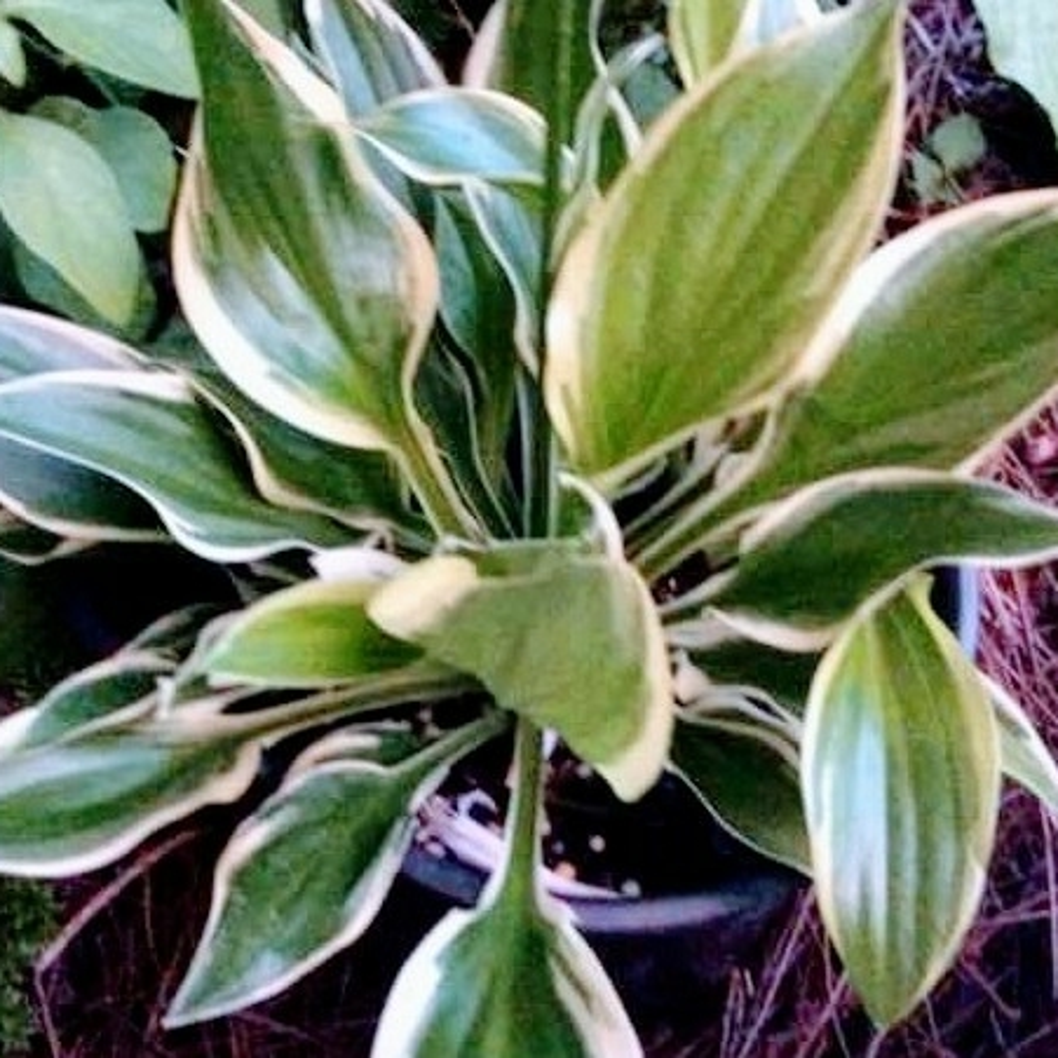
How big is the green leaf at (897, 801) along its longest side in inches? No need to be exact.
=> It's about 5 inches long.
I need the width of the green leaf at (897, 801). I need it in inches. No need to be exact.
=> Just about 2 inches.
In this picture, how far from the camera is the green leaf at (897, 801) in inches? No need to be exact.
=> 41 inches or so.
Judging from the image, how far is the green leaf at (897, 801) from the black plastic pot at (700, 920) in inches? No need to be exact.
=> approx 5 inches
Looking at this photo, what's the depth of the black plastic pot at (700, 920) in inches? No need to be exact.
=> Its depth is about 45 inches.
